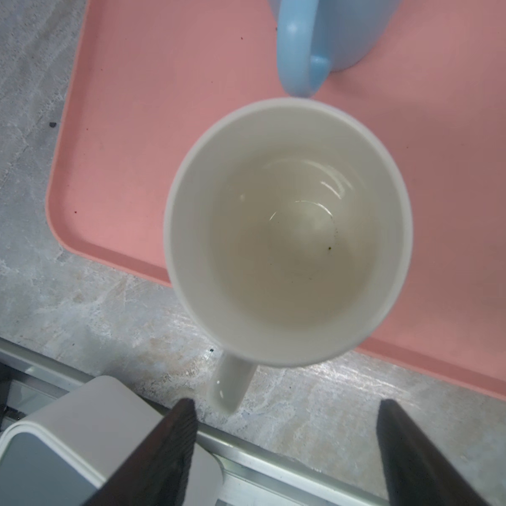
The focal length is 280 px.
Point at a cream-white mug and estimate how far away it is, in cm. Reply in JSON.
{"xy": [288, 232], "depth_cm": 19.3}
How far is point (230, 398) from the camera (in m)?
0.11
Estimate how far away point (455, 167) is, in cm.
18.4
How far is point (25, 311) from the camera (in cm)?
22.7
